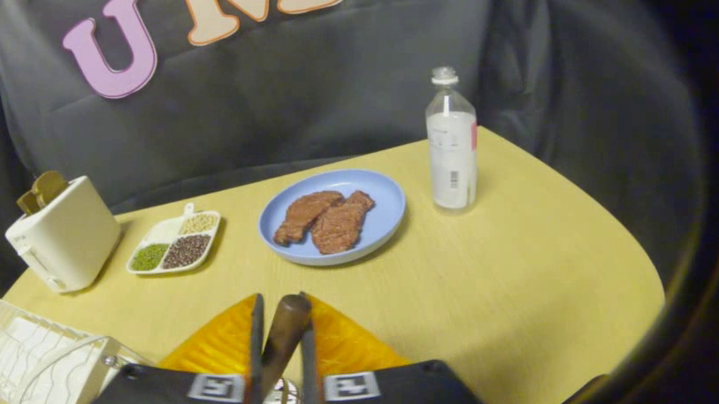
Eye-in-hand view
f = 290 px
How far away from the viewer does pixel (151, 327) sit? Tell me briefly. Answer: Looks like 25.9 centimeters.
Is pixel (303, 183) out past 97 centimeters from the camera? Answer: nope
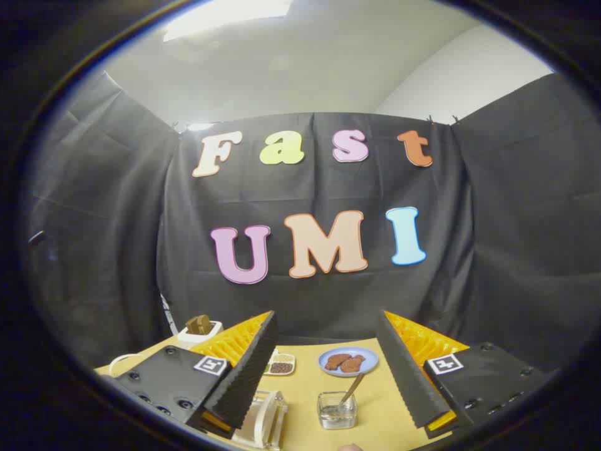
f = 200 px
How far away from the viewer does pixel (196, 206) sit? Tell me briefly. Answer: Looks like 103.6 centimeters.
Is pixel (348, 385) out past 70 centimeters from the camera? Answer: nope
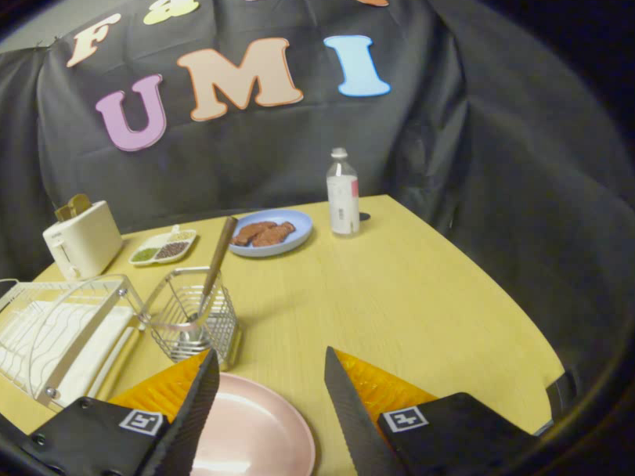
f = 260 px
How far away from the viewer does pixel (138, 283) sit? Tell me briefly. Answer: Looks like 44.0 centimeters.
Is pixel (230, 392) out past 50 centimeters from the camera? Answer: nope
